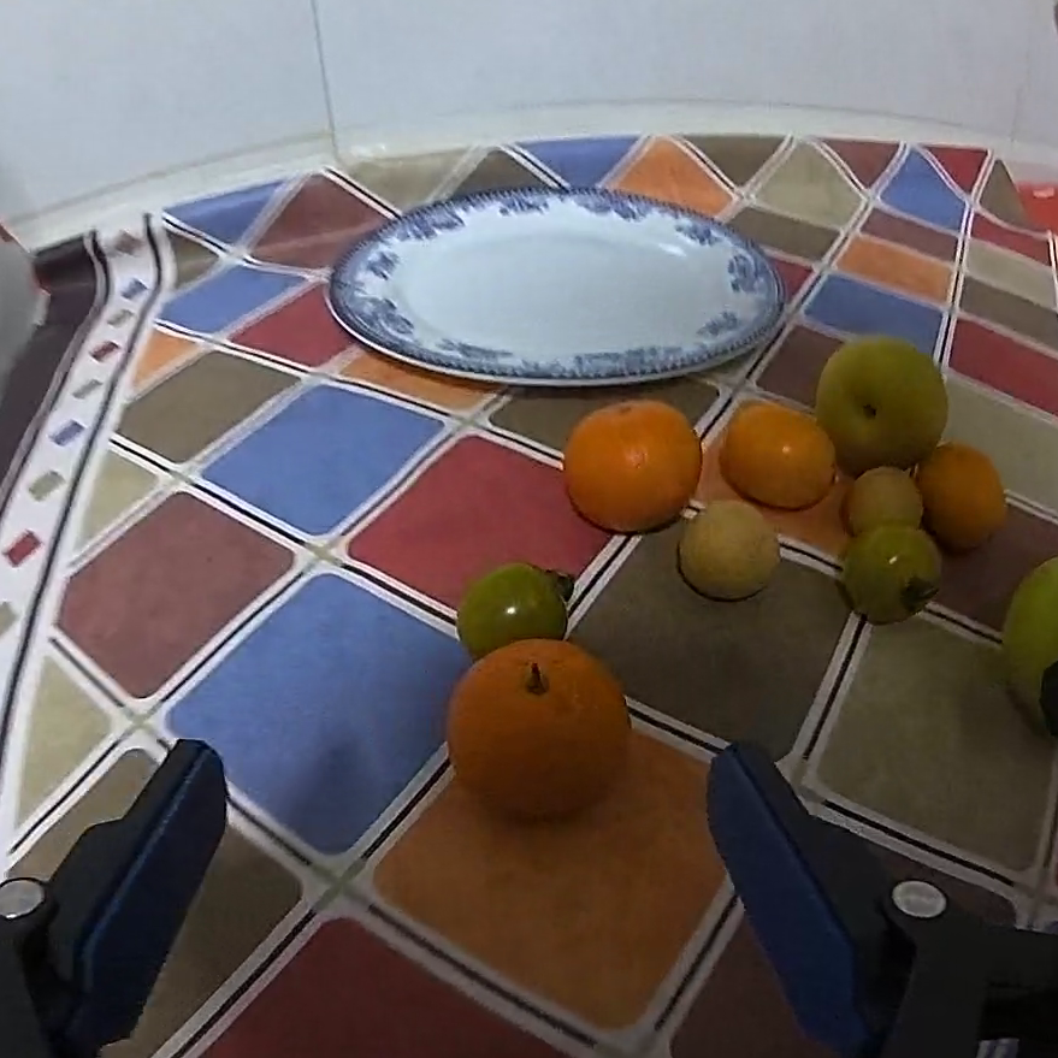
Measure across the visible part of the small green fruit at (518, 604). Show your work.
True size ≈ 3.0 cm
Edges: (456, 620), (571, 592)
Size in the image = √((571 - 456)² + (620 - 592)²) = 118 px
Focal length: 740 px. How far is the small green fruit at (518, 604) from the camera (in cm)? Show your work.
Depth = focal length · true size / size in the image = 740 · 3.0 / 118 = 18.8 cm
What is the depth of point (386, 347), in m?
0.29
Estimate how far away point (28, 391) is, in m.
0.33
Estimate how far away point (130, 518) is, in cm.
24.9
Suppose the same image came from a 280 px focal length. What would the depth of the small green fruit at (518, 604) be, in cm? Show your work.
Depth = focal length · true size / size in the image = 280 · 3.0 / 118 = 7.1 cm
